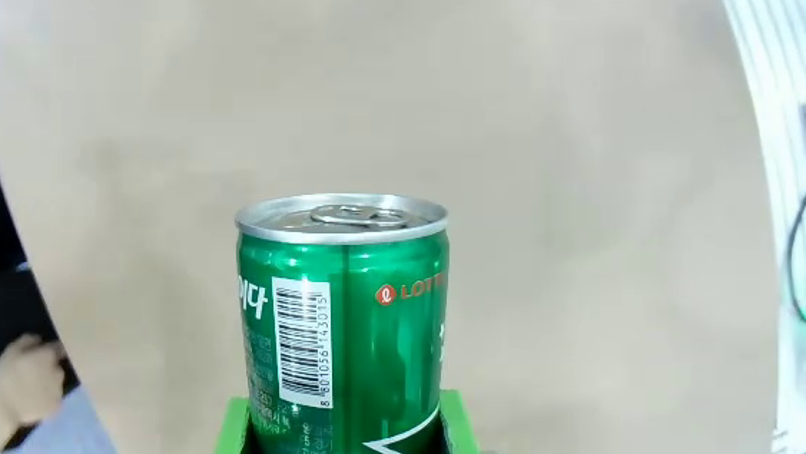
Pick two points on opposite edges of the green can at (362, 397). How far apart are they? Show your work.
True span ≈ 4.5 cm
Opposite edges: (251, 401), (437, 395)
Apparent span = √((437 − 251)² + (401 − 395)²) = 186 px
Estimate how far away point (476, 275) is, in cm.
35.2
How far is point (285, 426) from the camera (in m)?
0.118
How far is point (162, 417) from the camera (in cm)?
40.7
